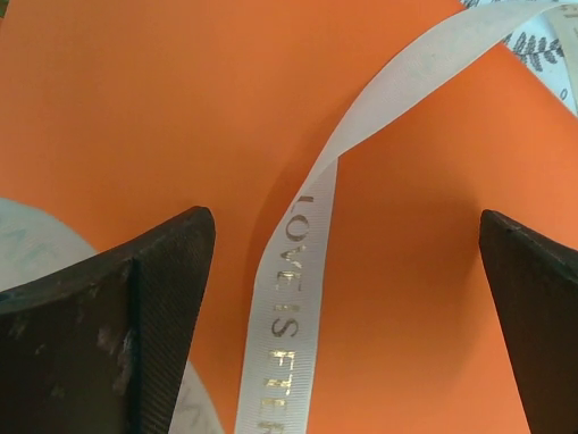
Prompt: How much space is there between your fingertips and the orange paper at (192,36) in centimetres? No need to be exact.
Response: 8

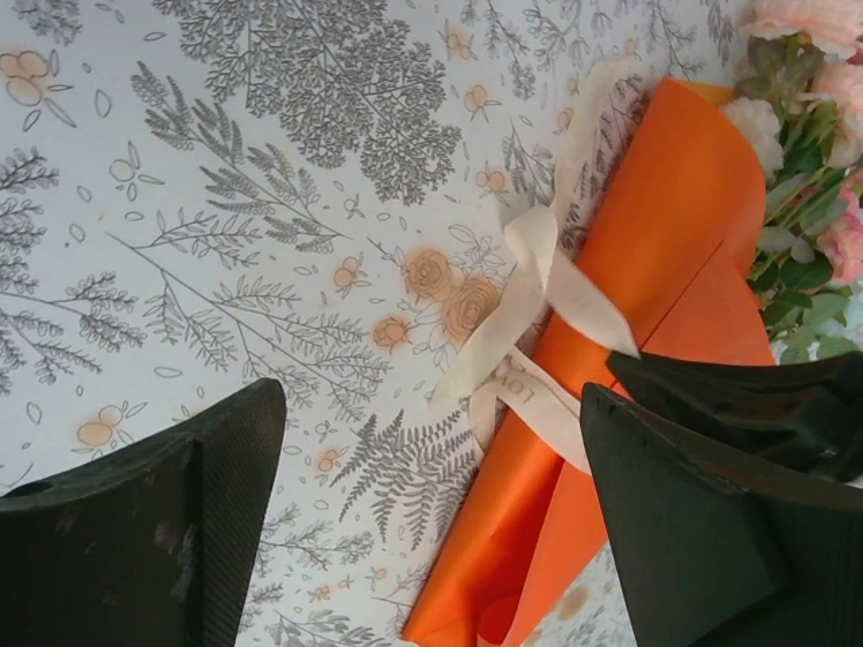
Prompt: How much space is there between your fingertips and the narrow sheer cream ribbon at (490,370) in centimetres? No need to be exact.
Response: 21

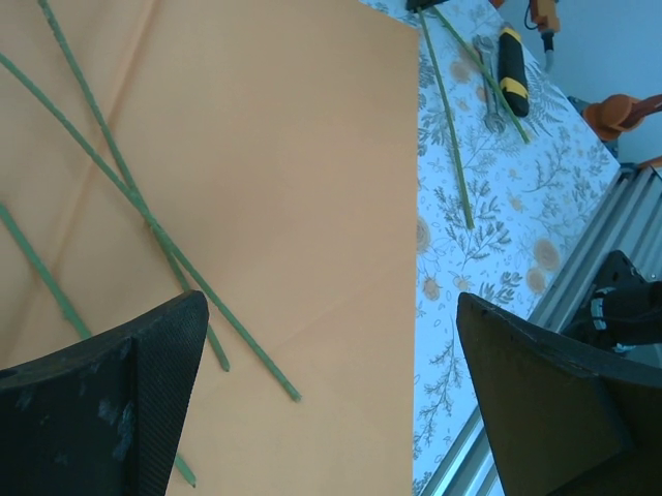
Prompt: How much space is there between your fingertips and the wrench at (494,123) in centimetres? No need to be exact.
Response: 43

